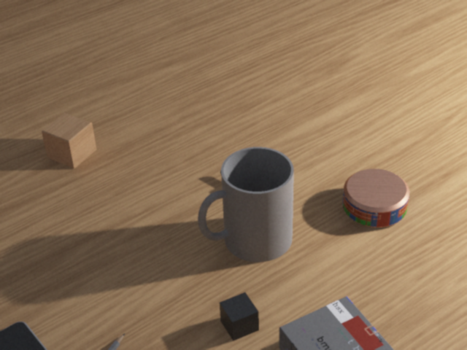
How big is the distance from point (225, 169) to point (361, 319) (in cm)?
24.4

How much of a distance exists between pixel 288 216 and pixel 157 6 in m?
0.663

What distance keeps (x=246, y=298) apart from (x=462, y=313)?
253mm

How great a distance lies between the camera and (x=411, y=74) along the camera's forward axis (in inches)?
53.86

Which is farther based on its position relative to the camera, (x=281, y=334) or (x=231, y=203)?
(x=231, y=203)

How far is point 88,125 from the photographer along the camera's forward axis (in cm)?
120.6

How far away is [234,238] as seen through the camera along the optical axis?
1.050 m

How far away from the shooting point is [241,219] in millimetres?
1021

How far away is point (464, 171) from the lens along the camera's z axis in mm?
1181

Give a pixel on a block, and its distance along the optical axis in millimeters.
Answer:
(239,316), 953 millimeters

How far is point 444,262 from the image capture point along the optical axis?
1052 millimetres

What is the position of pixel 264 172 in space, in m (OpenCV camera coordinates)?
(0.039, -0.003, 1.075)

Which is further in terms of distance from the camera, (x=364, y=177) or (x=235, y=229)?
(x=364, y=177)

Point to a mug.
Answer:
(254,213)

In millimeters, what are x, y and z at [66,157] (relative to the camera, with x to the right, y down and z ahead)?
(-235, -24, 1204)

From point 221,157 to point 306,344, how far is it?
1.250ft

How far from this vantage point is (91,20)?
152.7cm

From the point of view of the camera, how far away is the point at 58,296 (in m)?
1.028

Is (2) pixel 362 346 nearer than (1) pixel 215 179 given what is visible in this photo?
Yes
